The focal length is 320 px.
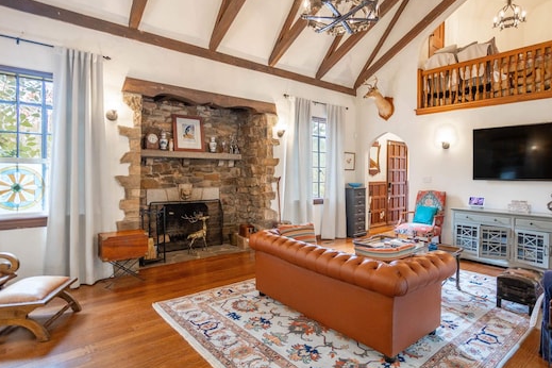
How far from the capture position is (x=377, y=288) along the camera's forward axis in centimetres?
225

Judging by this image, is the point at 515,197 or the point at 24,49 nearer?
the point at 24,49

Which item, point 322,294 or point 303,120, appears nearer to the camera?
point 322,294

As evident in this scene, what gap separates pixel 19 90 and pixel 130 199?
5.85 ft

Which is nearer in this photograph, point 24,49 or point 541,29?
point 24,49

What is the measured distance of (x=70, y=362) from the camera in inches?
99.3

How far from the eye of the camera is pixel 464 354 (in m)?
2.43

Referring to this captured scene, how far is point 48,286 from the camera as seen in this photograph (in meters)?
3.08

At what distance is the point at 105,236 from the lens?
4089 millimetres

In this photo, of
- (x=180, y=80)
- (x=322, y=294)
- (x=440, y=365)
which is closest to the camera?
(x=440, y=365)

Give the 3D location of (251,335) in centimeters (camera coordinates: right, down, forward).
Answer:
(-21, 133, 282)

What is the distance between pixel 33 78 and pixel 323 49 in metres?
4.68

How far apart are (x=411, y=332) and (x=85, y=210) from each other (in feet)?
13.0

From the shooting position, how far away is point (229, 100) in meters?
5.38

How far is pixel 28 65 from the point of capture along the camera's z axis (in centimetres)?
393

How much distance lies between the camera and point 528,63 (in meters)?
4.85

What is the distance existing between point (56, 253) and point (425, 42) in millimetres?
7205

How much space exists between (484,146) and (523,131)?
61cm

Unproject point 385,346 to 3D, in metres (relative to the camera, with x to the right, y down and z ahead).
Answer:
(0.81, 1.20, 2.30)

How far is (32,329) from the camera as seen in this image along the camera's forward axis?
9.30ft

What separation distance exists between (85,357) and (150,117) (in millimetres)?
3686

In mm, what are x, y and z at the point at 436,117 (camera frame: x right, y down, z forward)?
(3143, -1298, 5963)

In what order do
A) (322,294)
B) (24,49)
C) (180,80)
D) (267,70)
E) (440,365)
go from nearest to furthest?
(440,365) < (322,294) < (24,49) < (180,80) < (267,70)
